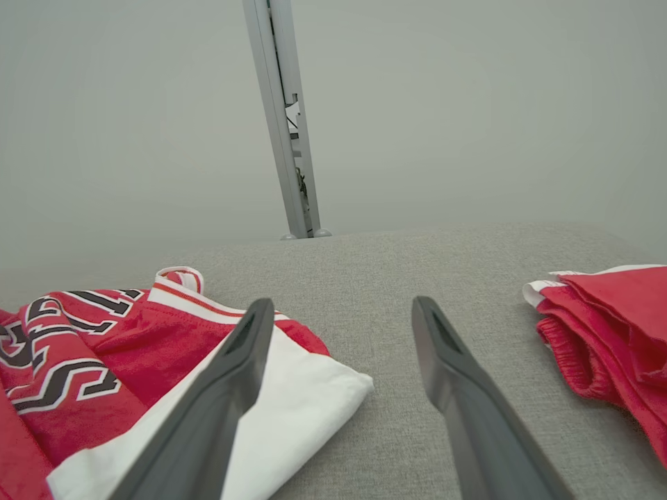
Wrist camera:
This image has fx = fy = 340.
Q: Let me know the depth of pixel (349,29). Give it in cm. Tell me briefly.
A: Looking through the camera, pixel (349,29) is about 57.6 centimetres away.
Q: What's the range from the camera to pixel (67,357) (cm)? Tell me briefly.
A: The distance from the camera to pixel (67,357) is 17.4 centimetres.
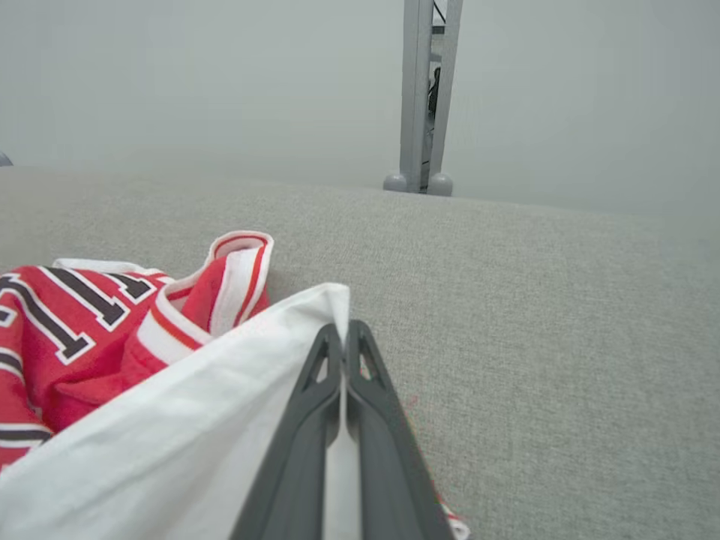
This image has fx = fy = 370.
Q: Let me know the depth of pixel (98,316). Give it in cm. Tell me briefly.
A: Looking through the camera, pixel (98,316) is about 14.6 centimetres away.
Q: What's the range from the camera to pixel (617,476) (cm)? Tell me briefly.
A: The distance from the camera to pixel (617,476) is 15.3 centimetres.
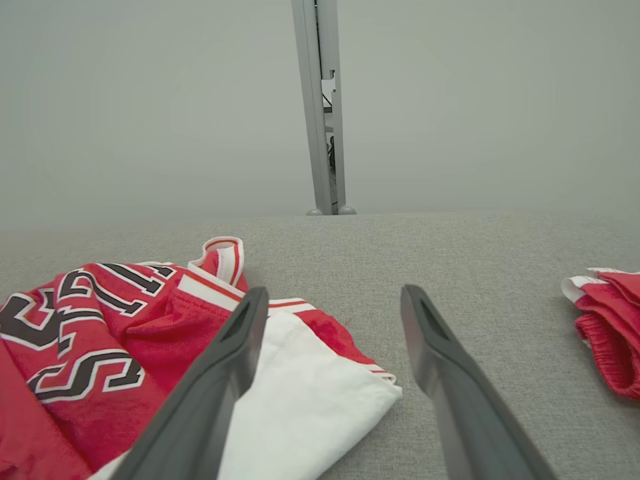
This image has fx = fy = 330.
Q: Let me know the depth of pixel (397,209). Give it in cm. Tell me briefly.
A: Looking through the camera, pixel (397,209) is about 72.4 centimetres away.
Q: What's the range from the camera to pixel (302,44) (cm)? Tell me briefly.
A: The distance from the camera to pixel (302,44) is 58.7 centimetres.
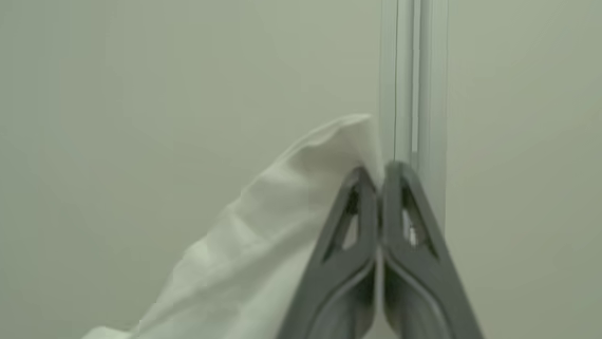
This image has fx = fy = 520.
Q: Let me know the depth of pixel (564,156). Give it in cm. Tell me briefly.
A: Looking through the camera, pixel (564,156) is about 38.6 centimetres away.
Q: What's the range from the camera to pixel (579,228) (cm)? Tell me briefly.
A: The distance from the camera to pixel (579,228) is 37.6 centimetres.
